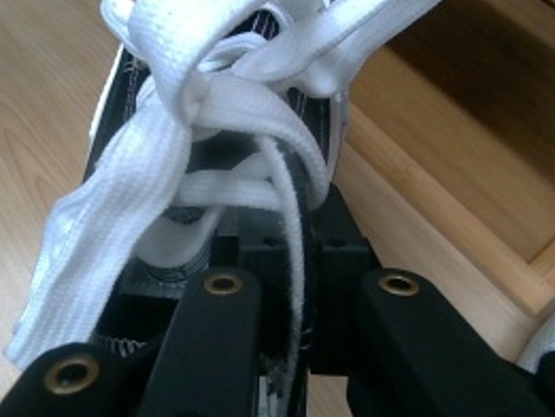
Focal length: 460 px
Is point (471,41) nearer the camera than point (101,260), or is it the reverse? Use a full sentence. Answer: For point (471,41) versus point (101,260), closer to the camera is point (101,260).
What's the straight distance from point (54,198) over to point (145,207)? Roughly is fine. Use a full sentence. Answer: distance from point (54,198) to point (145,207) is roughly 252 mm
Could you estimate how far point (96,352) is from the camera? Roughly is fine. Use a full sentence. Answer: In camera coordinates, point (96,352) has a depth of 60 mm.
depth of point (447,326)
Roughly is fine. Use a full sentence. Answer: The range from the camera to point (447,326) is 66 mm.
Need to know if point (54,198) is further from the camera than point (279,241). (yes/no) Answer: yes
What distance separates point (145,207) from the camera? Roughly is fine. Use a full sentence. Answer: From where the picture was taken, point (145,207) is about 84 mm away.
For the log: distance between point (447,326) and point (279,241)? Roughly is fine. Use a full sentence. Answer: The actual distance between point (447,326) and point (279,241) is close to 33 mm.
